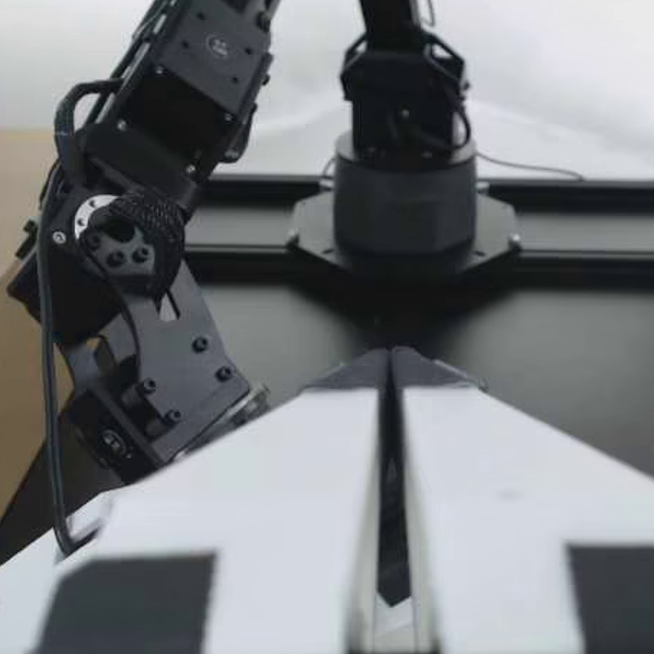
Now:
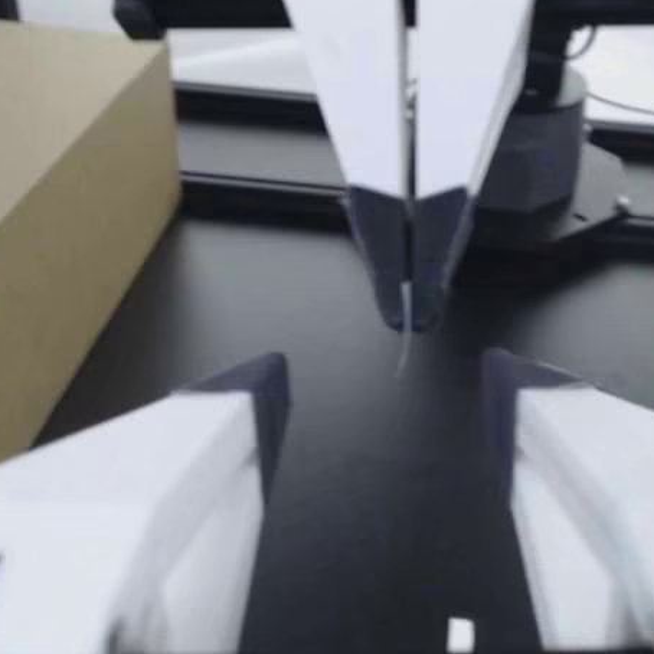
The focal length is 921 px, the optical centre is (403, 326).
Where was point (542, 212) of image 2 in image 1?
[449, 252]
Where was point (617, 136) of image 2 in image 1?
[511, 189]
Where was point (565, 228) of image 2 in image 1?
[468, 263]
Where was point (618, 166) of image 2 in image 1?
[511, 212]
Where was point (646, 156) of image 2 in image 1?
[537, 204]
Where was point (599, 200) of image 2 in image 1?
[495, 239]
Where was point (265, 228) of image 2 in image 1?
[213, 288]
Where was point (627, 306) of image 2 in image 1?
[527, 322]
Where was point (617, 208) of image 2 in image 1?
[510, 244]
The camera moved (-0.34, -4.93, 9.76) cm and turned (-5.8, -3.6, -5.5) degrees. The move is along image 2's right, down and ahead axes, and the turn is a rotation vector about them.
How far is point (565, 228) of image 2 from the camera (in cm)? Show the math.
In image 1: (468, 263)
Lens distortion: small
Without the rotation = (468, 263) rotated by (5.8, 3.6, 5.5) degrees = (538, 177)
Parallax in y = 177 - 228 = -51 px
Pixels from centre = 177 - 326 = -149 px
Depth = (focal length * move down - pixels from centre * move ahead) / parallax = (921 * (-4.93) - (-149) * 9.76) / (-51) = (-4540.53 - (-1454.24)) / (-51) = -3086.29 / (-51) = 60.5 cm
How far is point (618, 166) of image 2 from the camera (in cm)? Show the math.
In image 1: (511, 212)
Lens distortion: small
Without the rotation = (511, 212) rotated by (5.8, 3.6, 5.5) degrees = (588, 128)
Parallax in y = 128 - 166 = -38 px
Pixels from centre = 128 - 326 = -198 px
Depth = (focal length * move down - pixels from centre * move ahead) / parallax = (921 * (-4.93) - (-198) * 9.76) / (-38) = (-4540.53 - (-1932.48)) / (-38) = -2608.05 / (-38) = 68.6 cm
